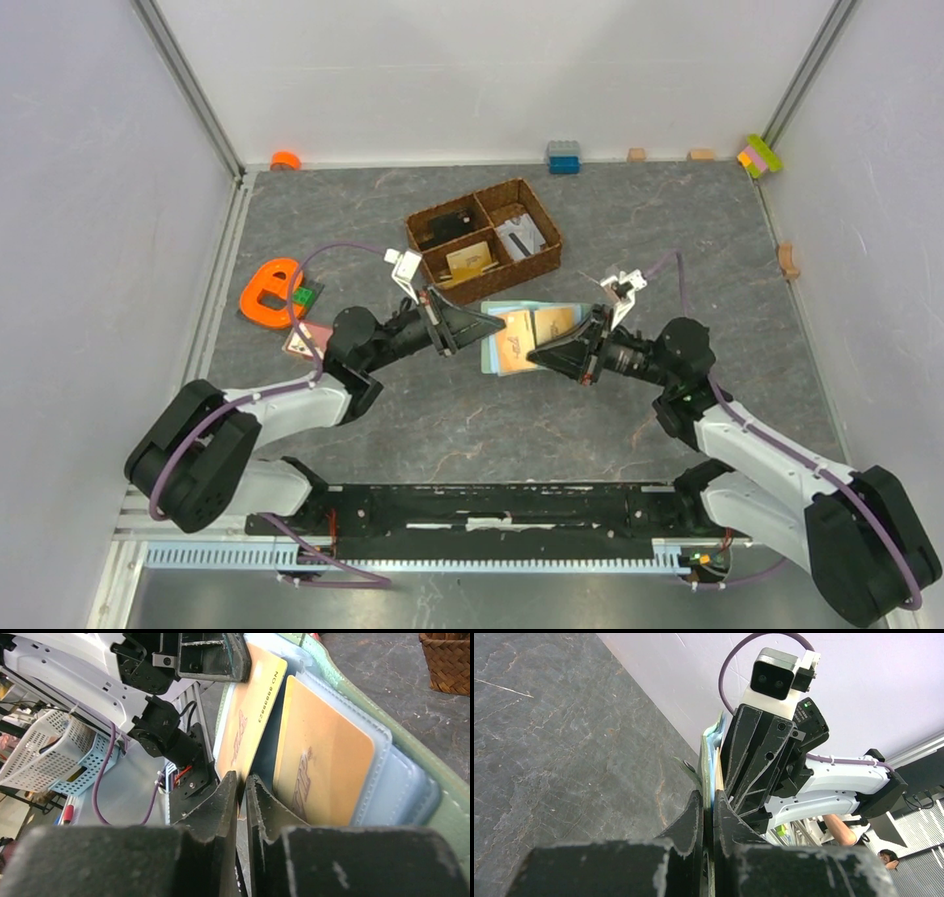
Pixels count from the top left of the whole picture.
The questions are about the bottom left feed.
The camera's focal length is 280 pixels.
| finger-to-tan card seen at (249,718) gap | 31 mm. |
